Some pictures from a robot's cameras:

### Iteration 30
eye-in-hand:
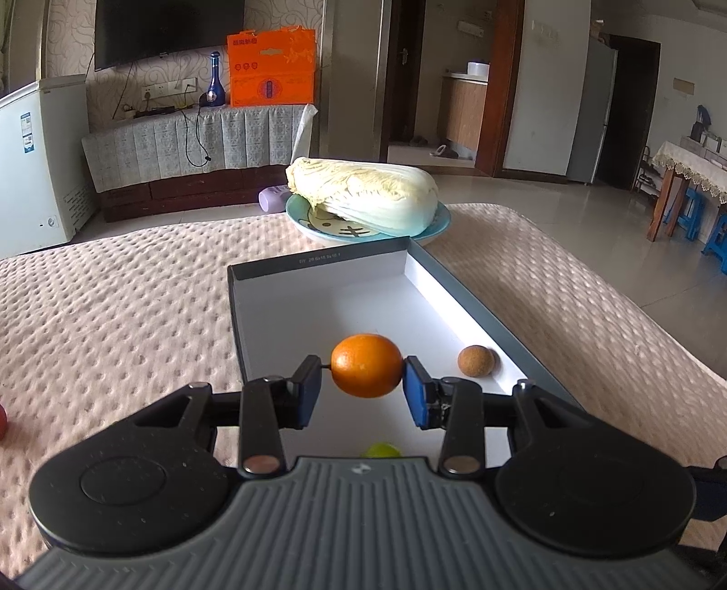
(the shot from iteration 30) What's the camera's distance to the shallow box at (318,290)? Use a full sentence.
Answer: Measured from the camera, the shallow box at (318,290) is 299mm away.

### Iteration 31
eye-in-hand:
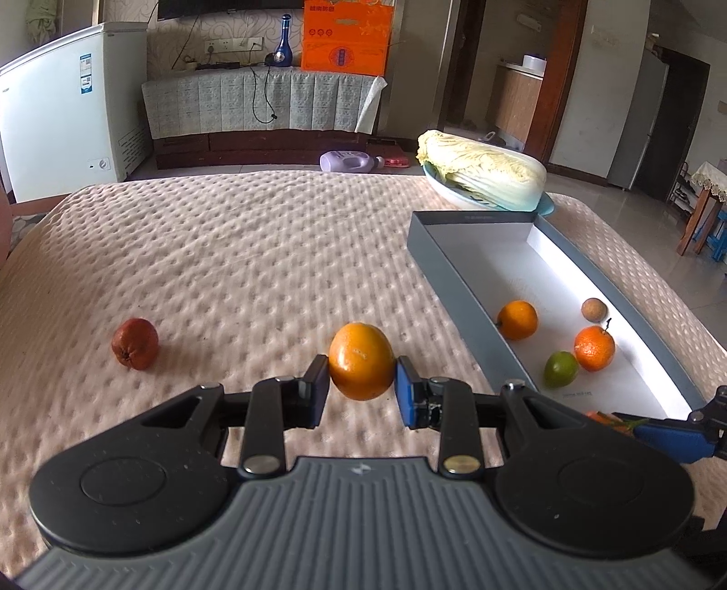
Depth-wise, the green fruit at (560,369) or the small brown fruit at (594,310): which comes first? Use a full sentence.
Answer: Between the small brown fruit at (594,310) and the green fruit at (560,369), the nearer to the camera turns out to be the green fruit.
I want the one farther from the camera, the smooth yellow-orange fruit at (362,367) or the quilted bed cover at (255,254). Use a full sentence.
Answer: Of the smooth yellow-orange fruit at (362,367) and the quilted bed cover at (255,254), the one sitting further away is the quilted bed cover.
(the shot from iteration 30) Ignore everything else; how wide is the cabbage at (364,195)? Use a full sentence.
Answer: The span of the cabbage at (364,195) from edge to edge is 73mm.
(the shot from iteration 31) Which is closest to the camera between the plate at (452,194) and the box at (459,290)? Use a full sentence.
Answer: When the plate at (452,194) and the box at (459,290) are compared by distance to the camera, the closer is the box.
